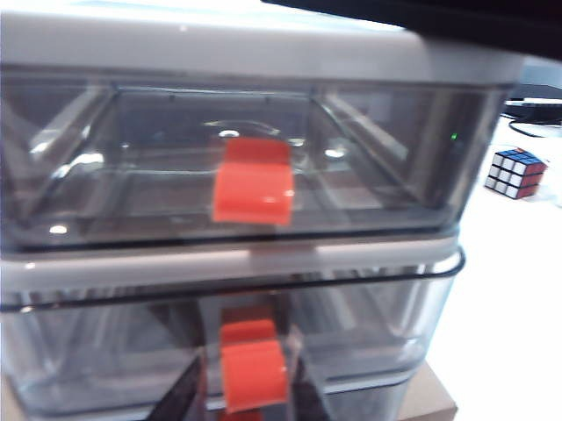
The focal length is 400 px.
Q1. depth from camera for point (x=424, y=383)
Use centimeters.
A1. The depth is 20.5 cm.

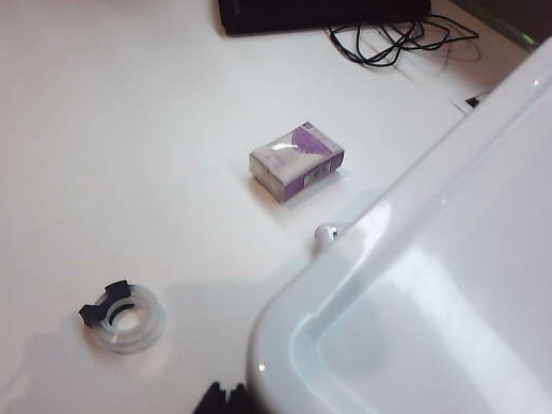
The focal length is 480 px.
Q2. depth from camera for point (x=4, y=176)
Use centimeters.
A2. The depth is 46.1 cm.

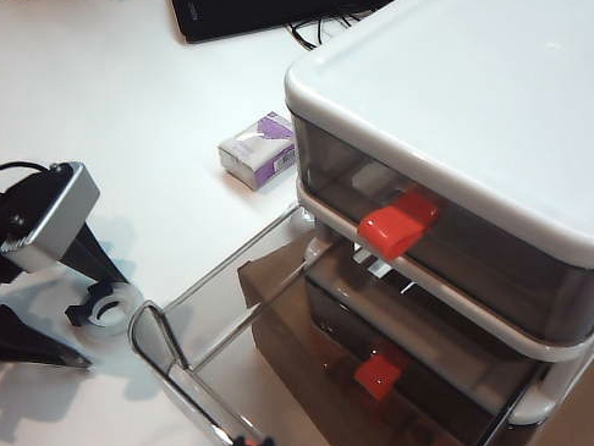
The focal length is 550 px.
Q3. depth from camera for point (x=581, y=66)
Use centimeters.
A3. The depth is 19.7 cm.

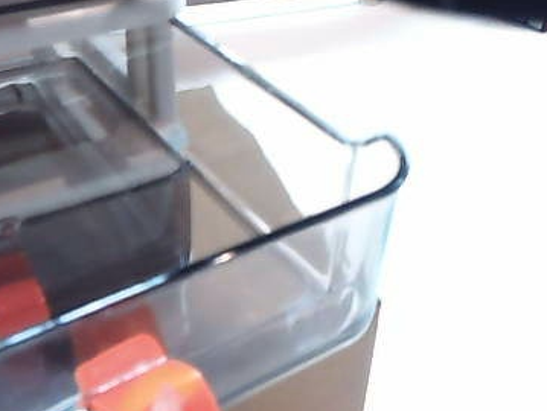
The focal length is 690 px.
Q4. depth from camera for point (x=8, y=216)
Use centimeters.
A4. The depth is 19.4 cm.

